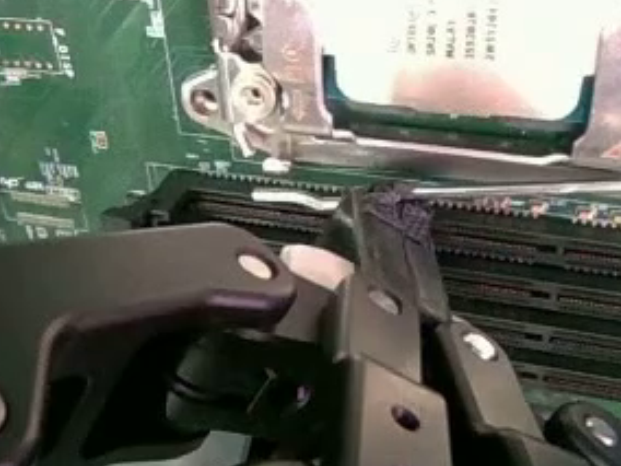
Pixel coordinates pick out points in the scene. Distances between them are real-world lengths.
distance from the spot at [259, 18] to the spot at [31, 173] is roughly 7.2cm
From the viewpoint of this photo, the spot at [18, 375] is 7.7cm away.
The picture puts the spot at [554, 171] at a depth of 14.3cm.
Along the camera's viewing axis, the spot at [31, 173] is 18.8cm out.
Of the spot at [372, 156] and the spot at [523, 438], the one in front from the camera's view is the spot at [523, 438].
